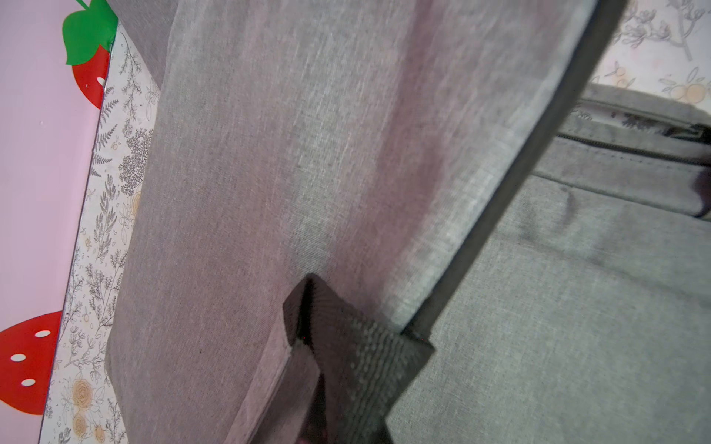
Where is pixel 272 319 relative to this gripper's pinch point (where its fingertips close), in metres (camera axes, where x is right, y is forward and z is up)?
(-0.034, 0.013, 0.012)

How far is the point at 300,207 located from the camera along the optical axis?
0.328 ft

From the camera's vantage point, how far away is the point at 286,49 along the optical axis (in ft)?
0.34

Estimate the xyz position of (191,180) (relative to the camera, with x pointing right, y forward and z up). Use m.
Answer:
(-0.099, 0.156, 0.027)

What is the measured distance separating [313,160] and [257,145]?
0.04m

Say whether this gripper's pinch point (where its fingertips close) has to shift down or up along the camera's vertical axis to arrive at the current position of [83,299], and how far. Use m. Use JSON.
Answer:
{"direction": "down", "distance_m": 0.042}

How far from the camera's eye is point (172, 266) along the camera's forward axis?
162 millimetres

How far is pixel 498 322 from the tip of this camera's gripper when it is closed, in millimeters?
72

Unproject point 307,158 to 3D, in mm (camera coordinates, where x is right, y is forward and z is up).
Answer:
(-17, 98, 25)

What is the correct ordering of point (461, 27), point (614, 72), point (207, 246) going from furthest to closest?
point (614, 72), point (207, 246), point (461, 27)

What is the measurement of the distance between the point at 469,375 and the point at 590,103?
196mm

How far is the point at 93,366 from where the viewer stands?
326 millimetres

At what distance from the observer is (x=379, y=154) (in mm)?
80

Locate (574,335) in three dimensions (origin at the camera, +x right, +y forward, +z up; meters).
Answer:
(0.095, 0.105, -0.043)

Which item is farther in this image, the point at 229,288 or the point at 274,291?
the point at 229,288

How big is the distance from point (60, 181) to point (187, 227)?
11.83 inches

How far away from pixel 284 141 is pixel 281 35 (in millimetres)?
43

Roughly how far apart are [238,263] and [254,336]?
0.03m

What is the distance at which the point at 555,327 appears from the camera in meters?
0.11

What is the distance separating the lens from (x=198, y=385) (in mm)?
135

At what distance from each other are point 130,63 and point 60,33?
0.07m

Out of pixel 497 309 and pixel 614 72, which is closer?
pixel 497 309

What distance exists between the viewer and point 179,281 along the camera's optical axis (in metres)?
0.15

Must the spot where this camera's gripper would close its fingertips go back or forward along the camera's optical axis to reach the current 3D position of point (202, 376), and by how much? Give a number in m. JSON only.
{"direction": "forward", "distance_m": 0.038}

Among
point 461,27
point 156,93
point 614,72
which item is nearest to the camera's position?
point 461,27

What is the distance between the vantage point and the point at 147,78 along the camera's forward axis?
0.31 metres

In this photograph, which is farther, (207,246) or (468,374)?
(207,246)
